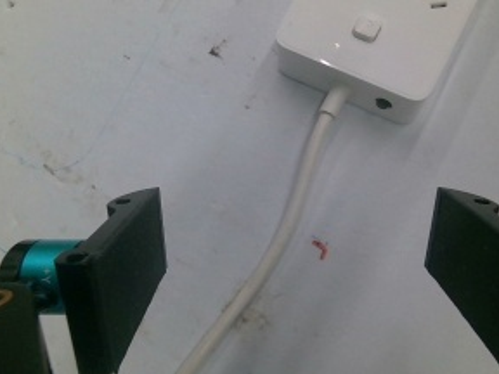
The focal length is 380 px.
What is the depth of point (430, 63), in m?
0.18
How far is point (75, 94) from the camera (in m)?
0.24
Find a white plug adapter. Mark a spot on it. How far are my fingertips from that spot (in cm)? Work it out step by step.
Where the fingertips would meet: pixel (297, 229), depth ≈ 11.2 cm
White plug adapter: pixel (375, 45), depth ≈ 19.0 cm
Forward = object depth - fingertip depth = 19.0 - 11.2 = 7.8 cm
Right of the fingertips ≈ 4.7 cm
Down from the fingertips ≈ -8.8 cm
Distance = √(forward² + right² + down²) = √(7.8² + 4.7² + (-8.8)²) = 12.7 cm
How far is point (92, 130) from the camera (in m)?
0.23
